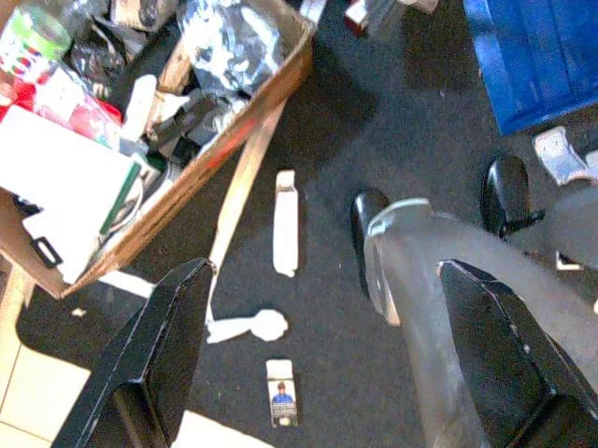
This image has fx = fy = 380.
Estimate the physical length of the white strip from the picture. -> approximately 175 mm
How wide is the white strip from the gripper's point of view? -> approximately 43 mm
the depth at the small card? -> approximately 675 mm
